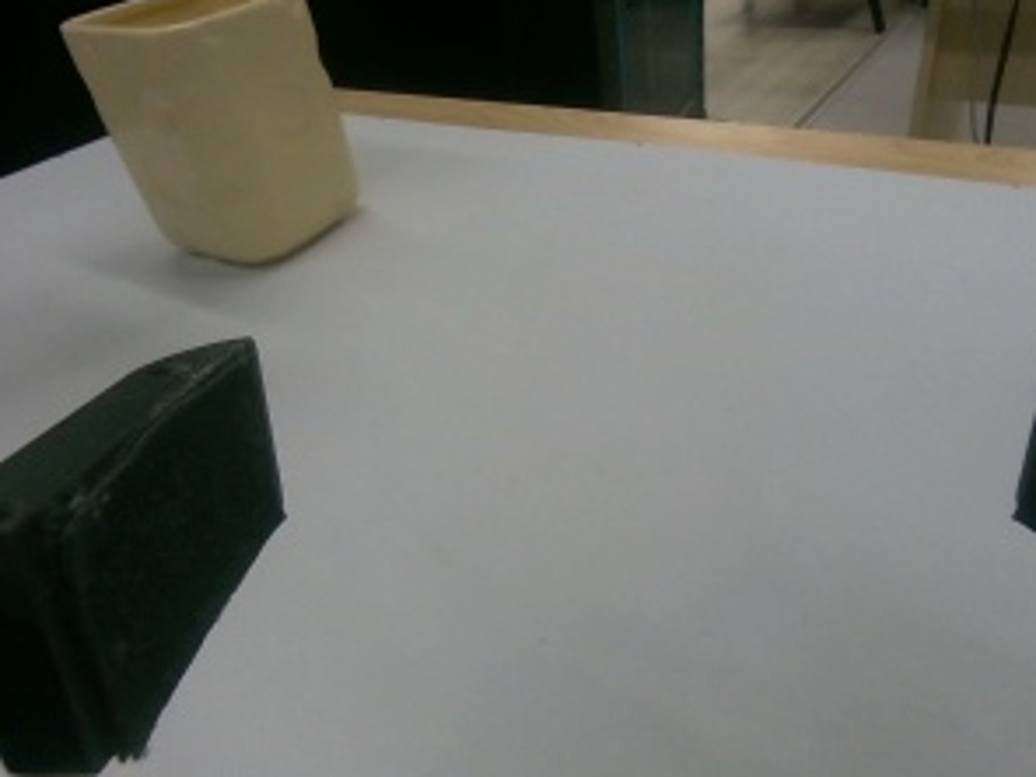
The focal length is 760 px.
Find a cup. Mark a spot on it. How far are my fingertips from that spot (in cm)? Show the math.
Where the fingertips would meet: at (653, 429), depth: about 11.2 cm
Cup: at (194, 57), depth: about 30.7 cm
Forward = object depth - fingertip depth = 30.7 - 11.2 = 19.5 cm
Right of the fingertips: about -17.1 cm
Down from the fingertips: about -13.9 cm
Distance = sqrt(forward^2 + right^2 + down^2) = sqrt(19.5^2 + (-17.1)^2 + (-13.9)^2) = 29.4 cm
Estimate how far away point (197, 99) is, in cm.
31.6
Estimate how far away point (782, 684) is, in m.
0.177
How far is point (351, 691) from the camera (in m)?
0.187
